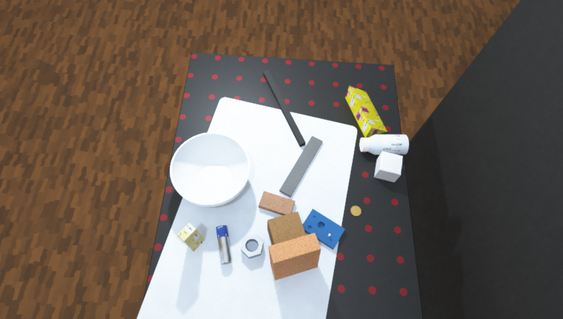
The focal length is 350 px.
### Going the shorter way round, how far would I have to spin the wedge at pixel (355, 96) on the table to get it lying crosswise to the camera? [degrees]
71°

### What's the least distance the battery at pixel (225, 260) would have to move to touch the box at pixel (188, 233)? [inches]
1.0 in

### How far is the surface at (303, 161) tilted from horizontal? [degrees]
0°

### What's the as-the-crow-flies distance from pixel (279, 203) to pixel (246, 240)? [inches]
3.9 in

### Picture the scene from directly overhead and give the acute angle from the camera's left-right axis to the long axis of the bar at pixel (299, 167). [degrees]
61°

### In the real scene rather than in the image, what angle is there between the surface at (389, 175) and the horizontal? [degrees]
88°

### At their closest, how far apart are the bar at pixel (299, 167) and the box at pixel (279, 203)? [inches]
0.3 in

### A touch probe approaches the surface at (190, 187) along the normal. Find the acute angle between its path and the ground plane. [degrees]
44°

